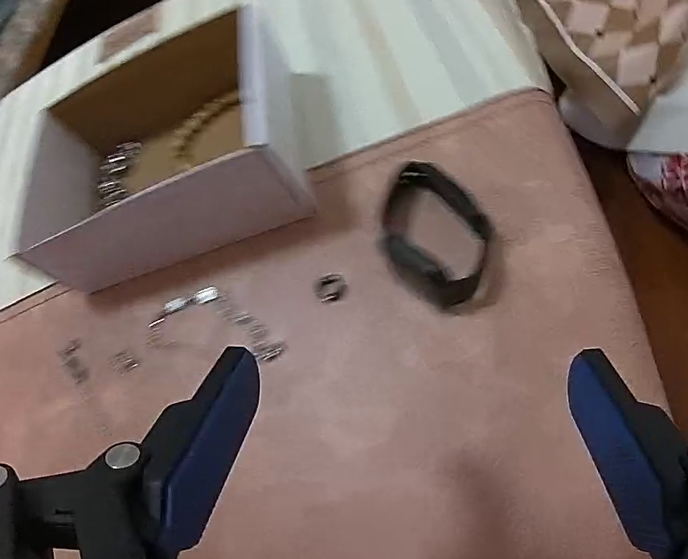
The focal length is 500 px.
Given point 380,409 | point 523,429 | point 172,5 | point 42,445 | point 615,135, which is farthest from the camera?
point 615,135

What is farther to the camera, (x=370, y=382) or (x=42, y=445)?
(x=42, y=445)

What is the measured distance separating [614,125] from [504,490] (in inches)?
21.92

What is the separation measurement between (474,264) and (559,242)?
0.145 ft

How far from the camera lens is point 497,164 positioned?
252 millimetres

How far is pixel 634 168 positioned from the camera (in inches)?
22.91

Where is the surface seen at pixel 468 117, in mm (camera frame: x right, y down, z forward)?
(71, -92, 267)

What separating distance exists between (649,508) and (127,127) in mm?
374

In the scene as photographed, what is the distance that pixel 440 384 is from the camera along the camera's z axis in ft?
0.737

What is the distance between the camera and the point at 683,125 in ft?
1.606

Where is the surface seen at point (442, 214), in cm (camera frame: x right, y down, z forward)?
(5.1, -3.4, 25.2)

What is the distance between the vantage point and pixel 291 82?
319 millimetres

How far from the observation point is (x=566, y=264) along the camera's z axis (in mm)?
223

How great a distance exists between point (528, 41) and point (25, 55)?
0.758 metres

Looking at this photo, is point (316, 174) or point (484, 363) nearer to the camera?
point (484, 363)

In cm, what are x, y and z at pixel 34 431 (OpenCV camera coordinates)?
(-22.5, 11.3, 29.5)

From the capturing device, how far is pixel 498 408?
21.2 centimetres

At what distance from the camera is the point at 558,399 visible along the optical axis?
205 mm

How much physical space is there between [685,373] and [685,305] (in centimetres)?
9.8

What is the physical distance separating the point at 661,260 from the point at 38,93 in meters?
0.830

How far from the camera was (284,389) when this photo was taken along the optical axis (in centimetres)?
24.8

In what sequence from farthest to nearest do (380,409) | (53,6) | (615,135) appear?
(53,6), (615,135), (380,409)
